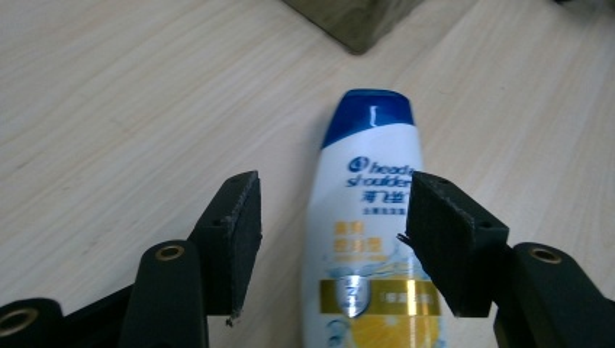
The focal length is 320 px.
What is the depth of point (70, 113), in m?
0.175
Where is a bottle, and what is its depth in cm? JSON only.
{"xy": [370, 299], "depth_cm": 12.1}
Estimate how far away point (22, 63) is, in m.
0.184
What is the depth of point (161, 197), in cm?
16.4
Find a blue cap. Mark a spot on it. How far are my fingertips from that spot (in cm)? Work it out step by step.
Where the fingertips would meet: pixel (334, 195), depth ~ 11.4 cm
Blue cap: pixel (370, 108), depth ~ 16.2 cm
Forward = object depth - fingertip depth = 16.2 - 11.4 = 4.8 cm
Right of the fingertips ~ 2.3 cm
Down from the fingertips ~ -4.2 cm
Straight-line distance = sqrt(forward**2 + right**2 + down**2) = sqrt(4.8**2 + 2.3**2 + (-4.2)**2) = 6.8 cm
